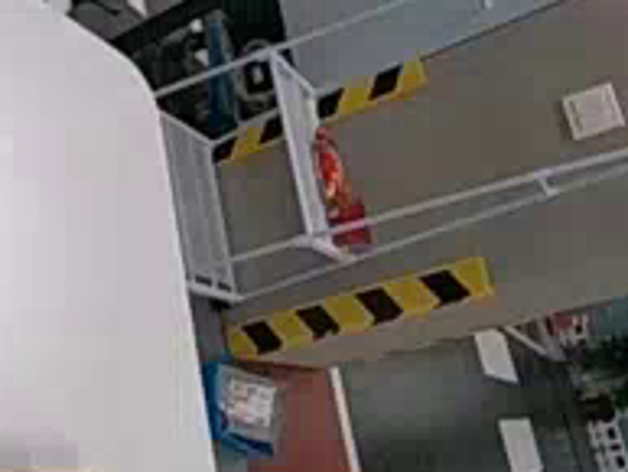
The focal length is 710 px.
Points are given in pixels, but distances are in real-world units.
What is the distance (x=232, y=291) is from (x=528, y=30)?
1.10m

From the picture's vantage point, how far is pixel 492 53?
2028 mm

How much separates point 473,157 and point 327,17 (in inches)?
26.51

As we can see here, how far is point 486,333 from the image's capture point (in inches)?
272.99

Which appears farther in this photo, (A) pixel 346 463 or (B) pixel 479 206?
(A) pixel 346 463

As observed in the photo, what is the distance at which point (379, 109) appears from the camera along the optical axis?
2.12m

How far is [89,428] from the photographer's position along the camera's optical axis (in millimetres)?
330

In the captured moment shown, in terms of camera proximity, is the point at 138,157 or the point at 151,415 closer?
the point at 151,415

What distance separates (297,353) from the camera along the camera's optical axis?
232.1cm

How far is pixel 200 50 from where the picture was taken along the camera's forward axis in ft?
8.49

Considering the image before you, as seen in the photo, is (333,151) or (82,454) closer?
(82,454)

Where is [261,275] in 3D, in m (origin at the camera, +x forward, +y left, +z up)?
(2.119, 0.162, -0.118)

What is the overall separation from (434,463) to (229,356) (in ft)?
7.24

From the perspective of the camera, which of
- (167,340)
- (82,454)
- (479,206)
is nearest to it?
(82,454)

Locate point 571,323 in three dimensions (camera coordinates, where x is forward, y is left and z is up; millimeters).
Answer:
(12802, -4426, -1544)

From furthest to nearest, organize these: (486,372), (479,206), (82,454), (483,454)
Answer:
(486,372)
(483,454)
(479,206)
(82,454)

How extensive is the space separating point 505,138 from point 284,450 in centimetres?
120.4

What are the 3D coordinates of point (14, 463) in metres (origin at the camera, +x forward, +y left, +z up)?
(0.283, 0.127, -0.097)

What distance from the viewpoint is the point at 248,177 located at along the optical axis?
224.0cm

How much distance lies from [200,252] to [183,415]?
1641 mm

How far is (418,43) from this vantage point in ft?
6.96

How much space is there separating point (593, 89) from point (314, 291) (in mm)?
904

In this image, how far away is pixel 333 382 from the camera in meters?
2.92
